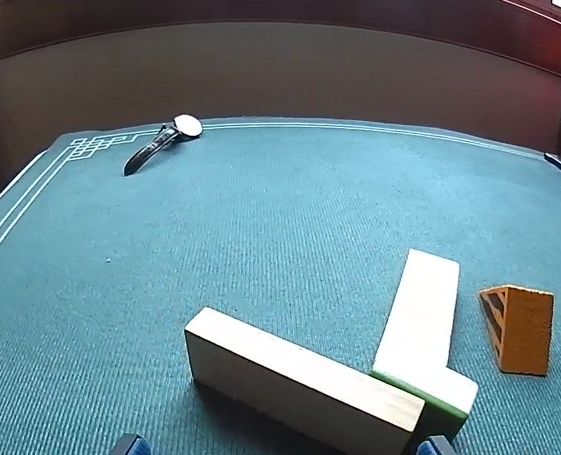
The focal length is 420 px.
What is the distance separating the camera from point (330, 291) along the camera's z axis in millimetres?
216

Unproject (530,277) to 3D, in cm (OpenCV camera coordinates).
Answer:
(16.7, 2.5, 24.2)

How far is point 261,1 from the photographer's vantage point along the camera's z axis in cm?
58.1

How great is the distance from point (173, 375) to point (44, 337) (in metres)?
0.076

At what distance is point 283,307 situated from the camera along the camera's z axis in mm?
205

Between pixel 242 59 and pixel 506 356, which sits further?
pixel 242 59

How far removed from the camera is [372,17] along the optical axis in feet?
1.974

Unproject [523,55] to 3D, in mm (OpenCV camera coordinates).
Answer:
(434, -346, 631)

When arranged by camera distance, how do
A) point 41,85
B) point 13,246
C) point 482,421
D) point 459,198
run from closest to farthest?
point 482,421, point 13,246, point 459,198, point 41,85

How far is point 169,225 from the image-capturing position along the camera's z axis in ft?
0.895

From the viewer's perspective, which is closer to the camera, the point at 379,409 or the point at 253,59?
the point at 379,409

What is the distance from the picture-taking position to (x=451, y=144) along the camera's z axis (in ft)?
1.552

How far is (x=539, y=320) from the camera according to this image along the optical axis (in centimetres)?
17.5

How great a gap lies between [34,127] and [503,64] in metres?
0.818

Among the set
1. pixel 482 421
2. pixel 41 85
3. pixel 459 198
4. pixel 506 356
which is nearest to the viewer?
pixel 482 421

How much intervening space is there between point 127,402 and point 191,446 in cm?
3.6

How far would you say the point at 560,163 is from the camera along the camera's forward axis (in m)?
0.498

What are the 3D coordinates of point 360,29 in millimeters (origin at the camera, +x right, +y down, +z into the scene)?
(124, -327, 611)

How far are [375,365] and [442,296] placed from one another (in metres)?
0.074

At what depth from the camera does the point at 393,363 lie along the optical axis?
0.138m

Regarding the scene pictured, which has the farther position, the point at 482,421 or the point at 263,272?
the point at 263,272

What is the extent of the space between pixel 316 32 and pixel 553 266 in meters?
0.503

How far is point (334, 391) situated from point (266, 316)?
0.076 meters
